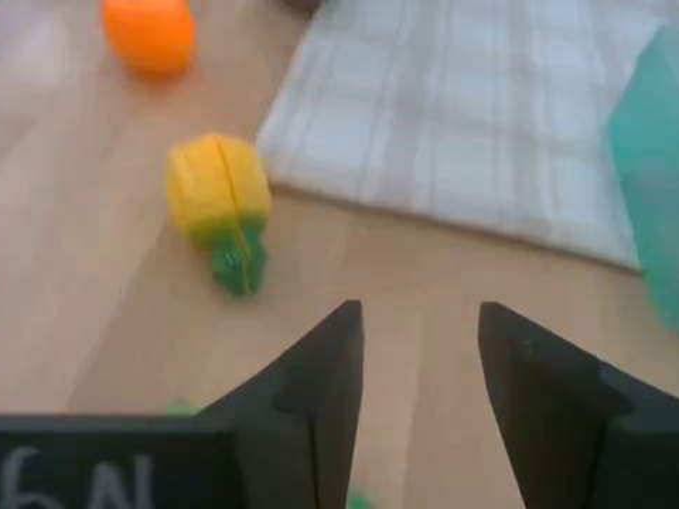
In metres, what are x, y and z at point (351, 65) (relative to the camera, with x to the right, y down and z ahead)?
(0.009, -0.134, 0.324)

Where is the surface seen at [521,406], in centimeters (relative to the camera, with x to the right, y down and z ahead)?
(3.2, 2.6, 7.7)

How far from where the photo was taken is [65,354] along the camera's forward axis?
0.20 meters

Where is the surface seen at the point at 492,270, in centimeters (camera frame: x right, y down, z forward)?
(8.6, 0.9, 25.0)

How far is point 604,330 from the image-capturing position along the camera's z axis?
0.24 metres

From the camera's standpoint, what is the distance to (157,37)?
0.909ft

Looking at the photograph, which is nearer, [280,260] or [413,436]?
[413,436]

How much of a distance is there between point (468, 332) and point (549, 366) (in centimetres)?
16.4

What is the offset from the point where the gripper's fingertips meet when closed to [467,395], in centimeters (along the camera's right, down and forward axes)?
(4.3, 4.8, 10.2)

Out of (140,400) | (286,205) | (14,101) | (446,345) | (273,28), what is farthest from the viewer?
(273,28)

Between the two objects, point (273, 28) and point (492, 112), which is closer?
point (492, 112)

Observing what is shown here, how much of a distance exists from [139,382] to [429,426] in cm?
12.7

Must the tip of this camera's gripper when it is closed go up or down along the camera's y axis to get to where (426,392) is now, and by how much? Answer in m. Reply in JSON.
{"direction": "down", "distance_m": 0.046}

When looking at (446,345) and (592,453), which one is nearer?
(592,453)

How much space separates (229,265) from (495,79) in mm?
248

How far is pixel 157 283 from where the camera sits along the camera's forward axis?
22.7 centimetres

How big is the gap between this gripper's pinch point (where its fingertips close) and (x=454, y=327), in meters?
0.13

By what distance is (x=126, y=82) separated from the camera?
298 millimetres

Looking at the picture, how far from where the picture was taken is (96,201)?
24.8cm

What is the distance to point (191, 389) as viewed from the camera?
0.658ft

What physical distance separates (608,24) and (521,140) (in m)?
0.20

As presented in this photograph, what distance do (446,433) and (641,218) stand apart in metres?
0.17

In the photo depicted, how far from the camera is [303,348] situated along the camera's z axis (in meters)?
0.08

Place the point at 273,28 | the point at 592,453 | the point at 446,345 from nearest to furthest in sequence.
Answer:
the point at 592,453 → the point at 446,345 → the point at 273,28

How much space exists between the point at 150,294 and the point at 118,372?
3.8 centimetres

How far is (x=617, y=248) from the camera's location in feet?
0.85

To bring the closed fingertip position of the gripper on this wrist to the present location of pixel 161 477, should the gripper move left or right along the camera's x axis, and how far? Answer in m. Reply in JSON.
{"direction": "left", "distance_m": 0.031}
